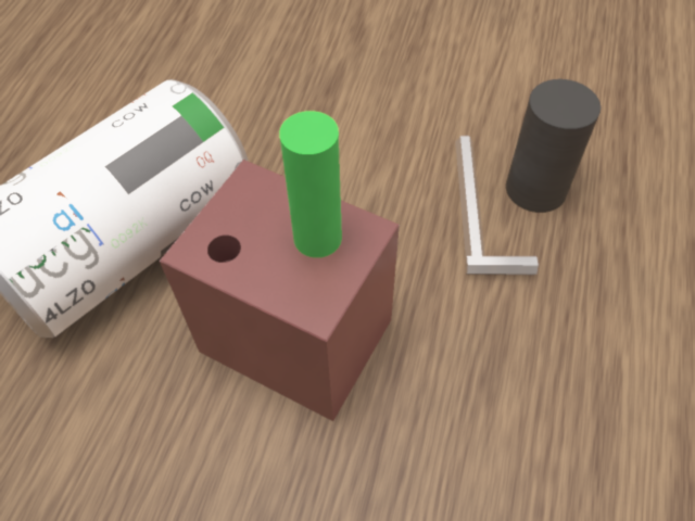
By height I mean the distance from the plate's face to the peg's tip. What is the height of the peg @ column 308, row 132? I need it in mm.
56
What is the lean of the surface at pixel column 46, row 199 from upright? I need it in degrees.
79
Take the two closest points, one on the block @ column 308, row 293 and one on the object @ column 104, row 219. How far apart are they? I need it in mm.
24
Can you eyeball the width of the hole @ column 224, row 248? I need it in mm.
13
